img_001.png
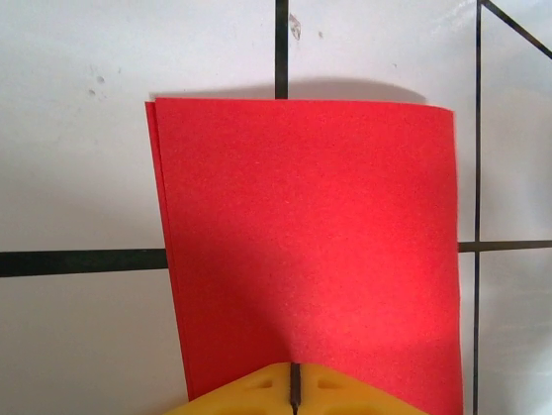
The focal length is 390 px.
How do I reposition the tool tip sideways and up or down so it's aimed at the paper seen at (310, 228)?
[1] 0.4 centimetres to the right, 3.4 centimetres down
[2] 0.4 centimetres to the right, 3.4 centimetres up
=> 2
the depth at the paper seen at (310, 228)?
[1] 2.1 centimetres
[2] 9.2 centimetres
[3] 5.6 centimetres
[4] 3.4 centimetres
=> 2
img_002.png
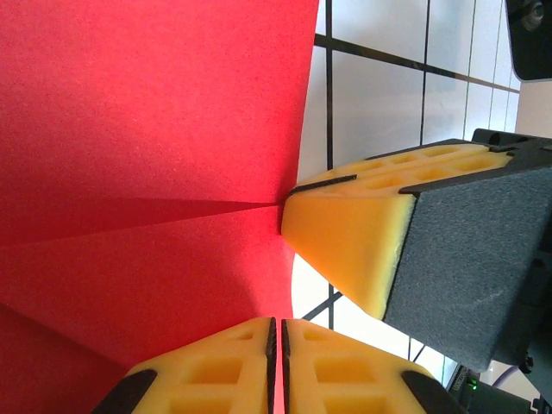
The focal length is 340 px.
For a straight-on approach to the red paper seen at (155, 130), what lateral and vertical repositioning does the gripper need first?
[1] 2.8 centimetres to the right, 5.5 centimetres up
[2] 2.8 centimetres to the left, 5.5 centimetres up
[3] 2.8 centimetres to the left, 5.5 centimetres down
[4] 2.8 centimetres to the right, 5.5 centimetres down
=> 2
